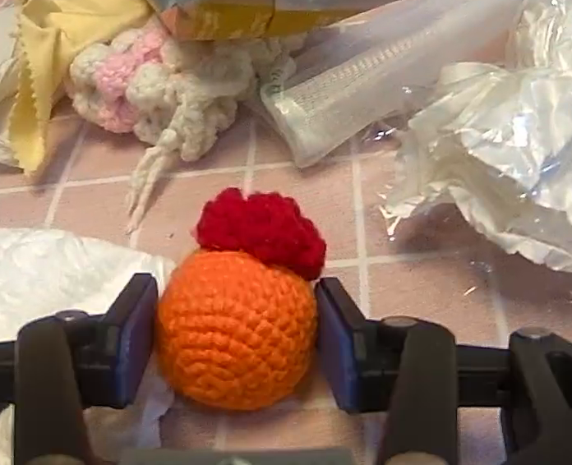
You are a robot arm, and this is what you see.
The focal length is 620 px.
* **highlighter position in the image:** not found
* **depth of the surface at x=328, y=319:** 13.1 cm
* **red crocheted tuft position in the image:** x=259, y=230
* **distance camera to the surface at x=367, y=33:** 19.6 cm
